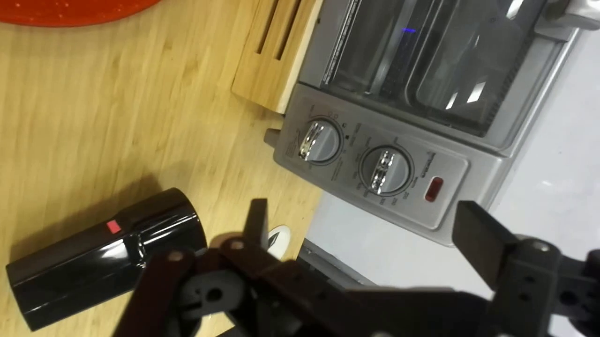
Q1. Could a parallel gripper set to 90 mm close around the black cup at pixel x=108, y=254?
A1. Yes

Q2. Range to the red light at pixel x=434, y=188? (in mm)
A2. Roughly 271 mm

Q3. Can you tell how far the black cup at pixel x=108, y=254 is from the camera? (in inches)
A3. Roughly 10.7 in

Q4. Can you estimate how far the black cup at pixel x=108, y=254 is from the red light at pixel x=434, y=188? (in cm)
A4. Roughly 26.2 cm

